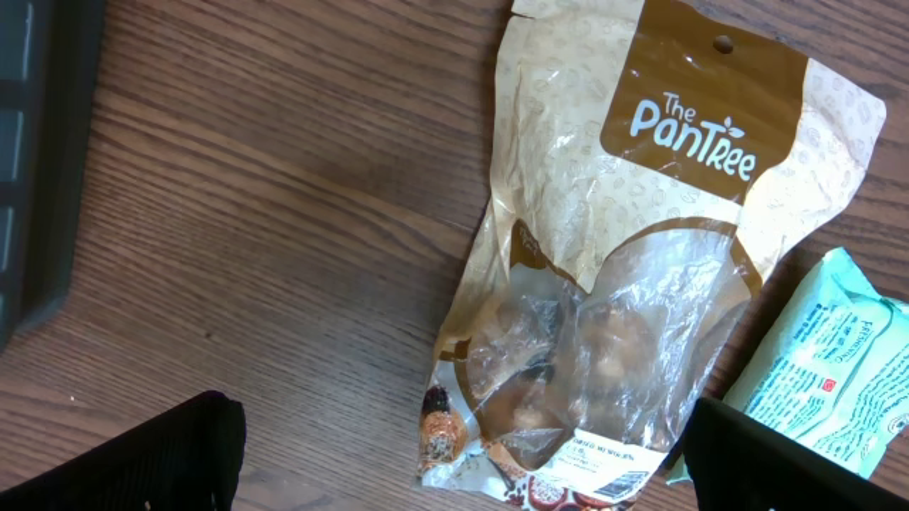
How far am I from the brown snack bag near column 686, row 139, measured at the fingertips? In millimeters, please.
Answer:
From the fingertips, the distance to the brown snack bag near column 686, row 139 comes to 127 mm.
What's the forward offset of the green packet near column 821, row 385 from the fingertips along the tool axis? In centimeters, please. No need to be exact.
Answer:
Along the gripper's pointing direction, the green packet near column 821, row 385 lies ahead of the fingertips by 8 cm.
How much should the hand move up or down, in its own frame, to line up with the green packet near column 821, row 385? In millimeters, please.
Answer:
The up/down move of the end effector in its own frame that lines it up with the green packet near column 821, row 385 is 59 mm down.
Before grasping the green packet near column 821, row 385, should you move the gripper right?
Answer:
Yep
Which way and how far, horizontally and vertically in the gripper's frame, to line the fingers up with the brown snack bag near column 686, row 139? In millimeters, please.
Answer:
Aligning the claw with the brown snack bag near column 686, row 139 in the gripper frame takes 81 mm right and 39 mm up.
